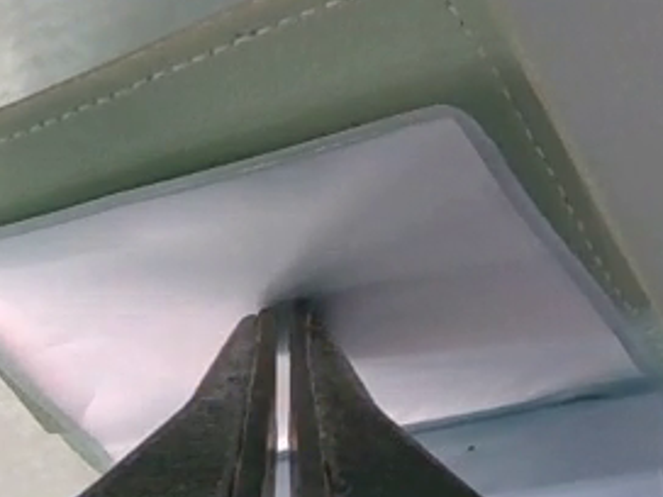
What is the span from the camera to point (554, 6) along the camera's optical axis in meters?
0.140

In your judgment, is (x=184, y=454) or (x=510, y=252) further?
(x=510, y=252)

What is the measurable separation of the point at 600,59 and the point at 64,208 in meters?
0.074

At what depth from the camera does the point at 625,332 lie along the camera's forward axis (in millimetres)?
144

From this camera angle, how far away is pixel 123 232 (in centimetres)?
13.6

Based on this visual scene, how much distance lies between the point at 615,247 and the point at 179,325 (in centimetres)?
6.1

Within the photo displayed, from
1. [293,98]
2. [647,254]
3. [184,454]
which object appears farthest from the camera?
[647,254]

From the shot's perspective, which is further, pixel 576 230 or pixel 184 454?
pixel 576 230

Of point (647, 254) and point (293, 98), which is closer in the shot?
point (293, 98)

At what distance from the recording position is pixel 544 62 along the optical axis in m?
0.143

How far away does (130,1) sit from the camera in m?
0.162

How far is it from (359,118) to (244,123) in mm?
14

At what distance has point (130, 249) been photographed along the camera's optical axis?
13.8 cm

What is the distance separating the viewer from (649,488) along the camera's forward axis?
0.149m

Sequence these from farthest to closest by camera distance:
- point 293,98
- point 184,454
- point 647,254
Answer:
point 647,254, point 293,98, point 184,454

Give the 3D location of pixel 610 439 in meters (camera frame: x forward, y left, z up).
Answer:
(0.151, -0.039, -0.027)

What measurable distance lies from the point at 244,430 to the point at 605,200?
0.224ft

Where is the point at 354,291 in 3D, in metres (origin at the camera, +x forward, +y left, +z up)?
(0.141, -0.003, -0.006)

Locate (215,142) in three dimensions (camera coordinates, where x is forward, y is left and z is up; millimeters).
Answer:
(128, 14, 13)

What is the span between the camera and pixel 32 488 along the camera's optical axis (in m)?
0.207

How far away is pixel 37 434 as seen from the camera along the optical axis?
20.1 centimetres

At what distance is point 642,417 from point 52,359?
0.086m

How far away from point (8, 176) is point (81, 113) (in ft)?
0.049
